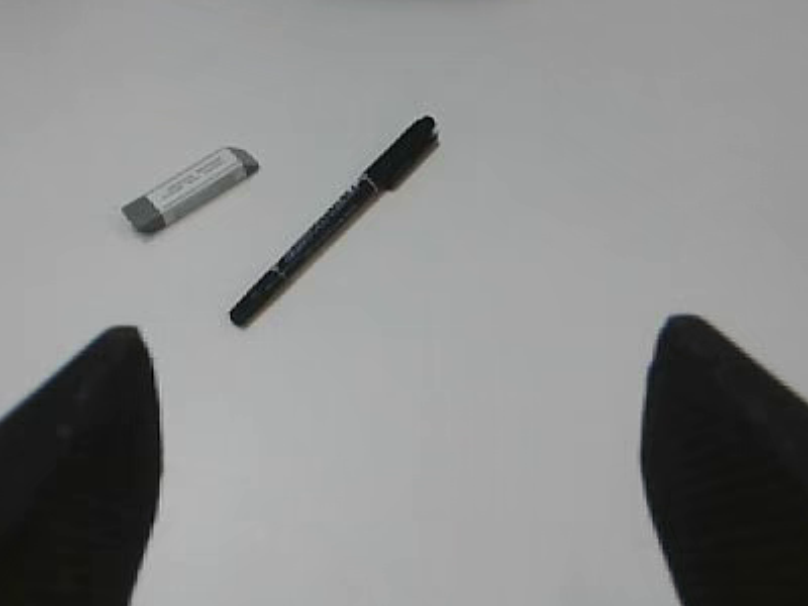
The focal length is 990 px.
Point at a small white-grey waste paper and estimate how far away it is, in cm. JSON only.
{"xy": [225, 168], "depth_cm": 45.5}
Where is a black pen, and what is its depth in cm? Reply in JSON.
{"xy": [409, 148], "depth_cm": 46.4}
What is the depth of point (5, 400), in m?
0.40
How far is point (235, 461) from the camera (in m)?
0.38
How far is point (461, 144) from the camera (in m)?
0.48
